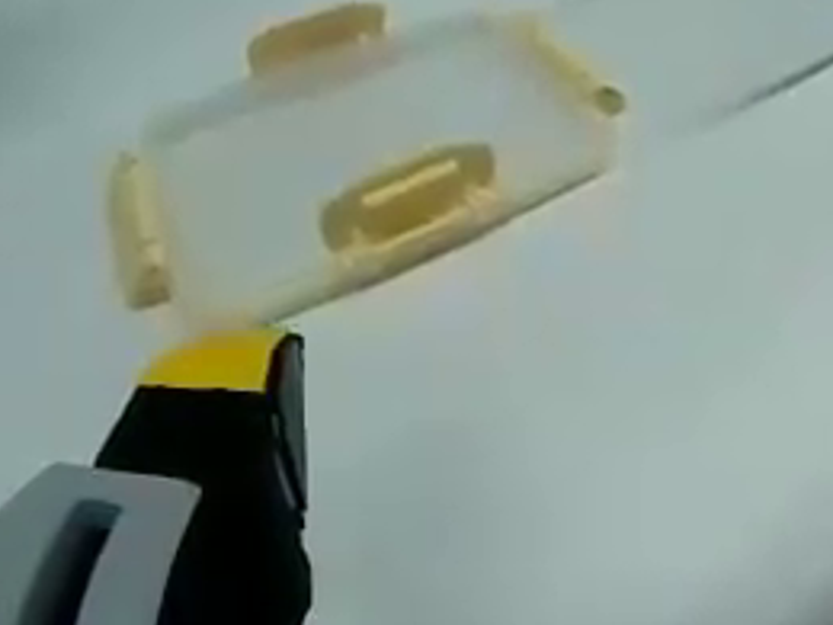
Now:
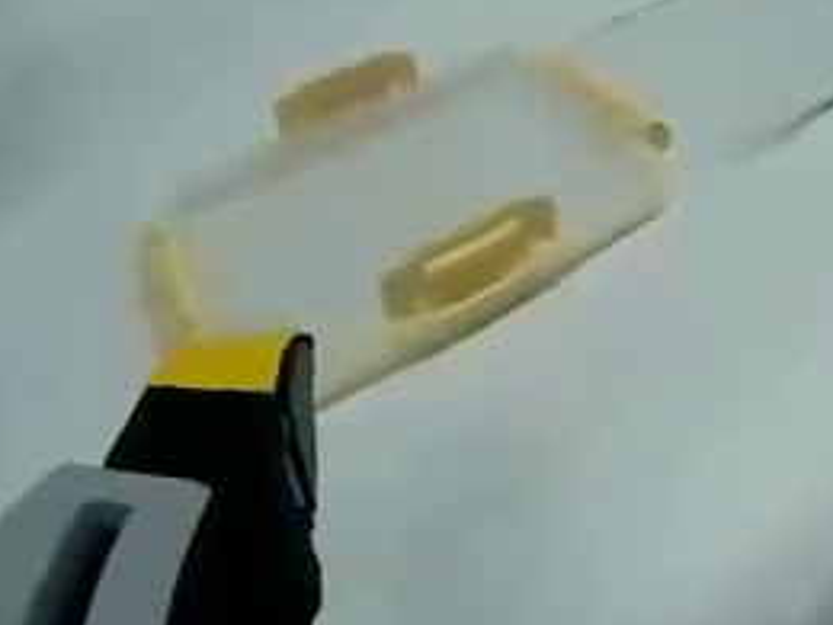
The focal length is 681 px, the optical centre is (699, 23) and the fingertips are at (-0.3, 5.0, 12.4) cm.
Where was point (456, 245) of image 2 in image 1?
[393, 181]
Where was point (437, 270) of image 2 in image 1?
[374, 204]
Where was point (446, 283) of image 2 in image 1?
[383, 217]
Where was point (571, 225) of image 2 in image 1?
[511, 176]
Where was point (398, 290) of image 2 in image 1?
[336, 220]
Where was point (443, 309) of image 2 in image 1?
[380, 243]
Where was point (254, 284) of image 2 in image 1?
[212, 209]
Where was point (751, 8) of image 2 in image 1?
out of view
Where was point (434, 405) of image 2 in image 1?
[362, 334]
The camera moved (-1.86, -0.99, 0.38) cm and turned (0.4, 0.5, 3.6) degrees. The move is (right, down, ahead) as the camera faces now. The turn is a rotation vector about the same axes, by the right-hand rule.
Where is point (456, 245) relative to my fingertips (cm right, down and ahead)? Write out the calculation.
Match in image 1: (393, 181)
Lens distortion: too large to triangulate
Depth: about 17.5 cm
Right of the camera: about -6.8 cm
Down from the camera: about 6.2 cm
From the fingertips = (right, down, depth) - fingertips = (-6.8, 6.2, 17.5) - (-0.3, 5.0, 12.4) = (-6.5, 1.2, 5.1) cm
Would closing now pinch that exact spot? no
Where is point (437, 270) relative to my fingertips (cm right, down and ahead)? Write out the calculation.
Match in image 1: (374, 204)
Lens distortion: too large to triangulate
Depth: about 17.0 cm
Right of the camera: about -7.3 cm
Down from the camera: about 6.8 cm
From the fingertips = (right, down, depth) - fingertips = (-7.3, 6.8, 17.0) - (-0.3, 5.0, 12.4) = (-7.0, 1.8, 4.6) cm
Would closing now pinch that exact spot? no
